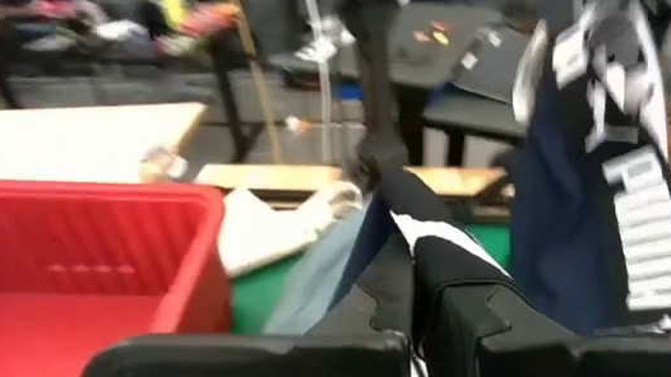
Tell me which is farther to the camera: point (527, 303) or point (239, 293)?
point (239, 293)

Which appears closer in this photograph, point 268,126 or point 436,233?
point 436,233

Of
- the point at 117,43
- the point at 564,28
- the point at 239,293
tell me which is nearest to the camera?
the point at 564,28

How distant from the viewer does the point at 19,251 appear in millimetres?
590

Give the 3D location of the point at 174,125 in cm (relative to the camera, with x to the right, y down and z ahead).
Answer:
(-41.6, -16.4, 109.9)

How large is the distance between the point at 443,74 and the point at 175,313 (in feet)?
2.497

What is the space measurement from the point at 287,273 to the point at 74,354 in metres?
0.298

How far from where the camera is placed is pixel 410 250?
0.093m

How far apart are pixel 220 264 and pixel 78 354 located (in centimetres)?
22.7

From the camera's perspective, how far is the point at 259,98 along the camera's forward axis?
2.750 metres

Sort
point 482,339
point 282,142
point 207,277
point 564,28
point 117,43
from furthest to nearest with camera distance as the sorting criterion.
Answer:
1. point 282,142
2. point 117,43
3. point 207,277
4. point 564,28
5. point 482,339

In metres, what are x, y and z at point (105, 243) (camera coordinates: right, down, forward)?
(-0.304, 0.073, 0.568)

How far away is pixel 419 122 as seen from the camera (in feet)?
3.133

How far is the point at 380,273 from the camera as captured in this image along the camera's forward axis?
0.080 meters

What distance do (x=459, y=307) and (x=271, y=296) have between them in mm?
606

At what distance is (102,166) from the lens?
3.204 ft

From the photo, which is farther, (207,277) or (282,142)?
(282,142)

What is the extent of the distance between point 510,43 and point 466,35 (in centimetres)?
14.6

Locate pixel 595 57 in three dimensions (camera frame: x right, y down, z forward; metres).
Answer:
(0.138, -0.070, 0.208)

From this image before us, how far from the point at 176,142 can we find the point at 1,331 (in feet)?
1.769

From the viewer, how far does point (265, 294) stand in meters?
0.646

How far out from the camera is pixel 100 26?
6.164ft

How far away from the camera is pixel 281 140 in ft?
8.339
